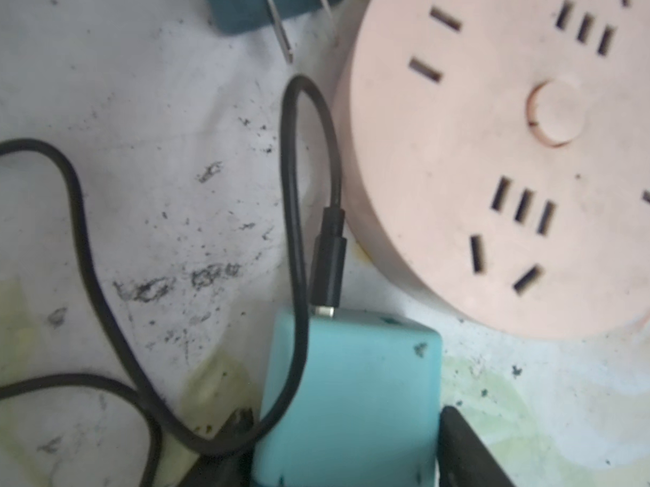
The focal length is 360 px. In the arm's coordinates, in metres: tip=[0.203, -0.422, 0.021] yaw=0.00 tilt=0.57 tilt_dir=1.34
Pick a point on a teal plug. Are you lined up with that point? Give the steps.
Teal plug: at (343, 463)
Going straight down, the gripper lands at: (343, 433)
Gap right in the image ≈ -0.003 m
Gap up in the image ≈ 0.003 m
Image right, in the arm's axes = (cos(yaw), sin(yaw)) = (cos(0.00), sin(0.00)) = (1.000, 0.000)
Image up, in the arm's axes = (-sin(yaw), cos(yaw)) = (0.000, 1.000)
Move = gap right * image right + gap up * image up = -0.003 * (1.000, 0.000) + 0.003 * (0.000, 1.000) = (-0.003, 0.003) m
New position = tip + move = (0.203, -0.422) + (-0.003, 0.003) = (0.200, -0.419) m
Length of the move = sqrt((-0.003)^2 + 0.003^2) = 0.004 m
Lined up (within 0.02 m)? 0.004 < 0.02, so yes
